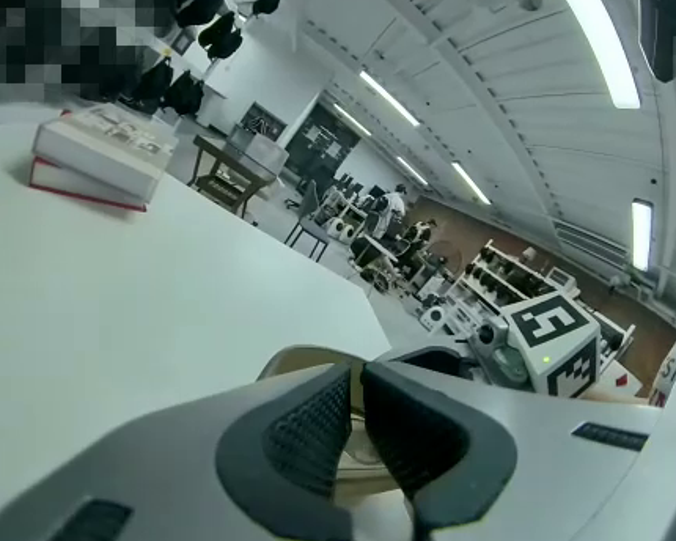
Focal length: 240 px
The spot at (169, 277) and the spot at (191, 368): which of them is farther from the lens? spot at (169, 277)
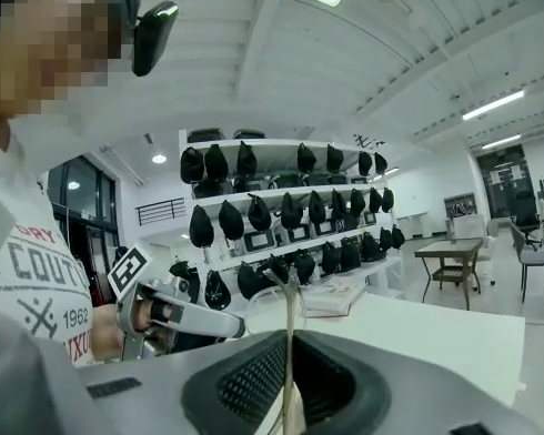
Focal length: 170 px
The spot at (258, 262) and the spot at (328, 110): which of them is farther from the lens? spot at (328, 110)
